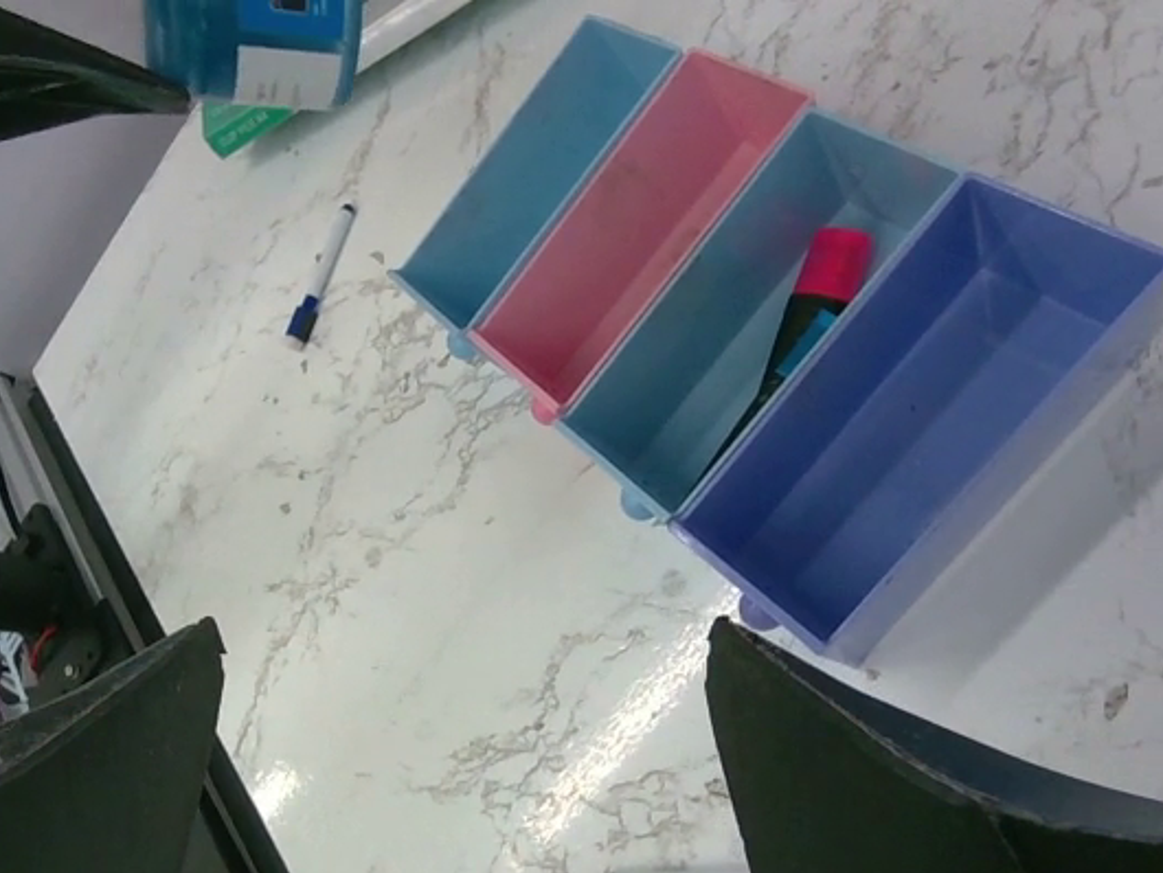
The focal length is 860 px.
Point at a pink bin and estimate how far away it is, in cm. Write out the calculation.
Position in the image: (718, 119)
Edge pixels: (515, 374), (754, 70)
Size in pixels = √((754 - 515)² + (374 - 70)²) = 387 px
Actual size ≈ 17.7 cm
Distance = focal length × actual size / size in pixels = 860 × 17.7 / 387 = 39.3 cm
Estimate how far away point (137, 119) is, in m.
0.820
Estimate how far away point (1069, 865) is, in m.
0.059
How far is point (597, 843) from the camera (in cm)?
40.1
